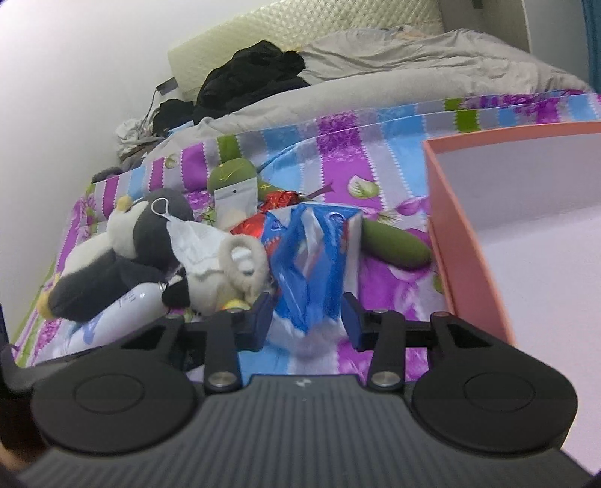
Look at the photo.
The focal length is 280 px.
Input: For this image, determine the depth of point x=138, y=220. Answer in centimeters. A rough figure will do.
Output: Around 36 cm.
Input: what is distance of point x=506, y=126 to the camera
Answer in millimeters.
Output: 402 mm, roughly.
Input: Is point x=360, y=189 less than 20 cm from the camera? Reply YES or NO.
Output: NO
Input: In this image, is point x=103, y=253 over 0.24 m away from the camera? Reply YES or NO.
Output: YES
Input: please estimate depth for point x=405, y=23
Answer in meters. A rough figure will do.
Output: About 1.32 m.
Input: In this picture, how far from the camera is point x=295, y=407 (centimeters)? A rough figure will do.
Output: About 5 cm.
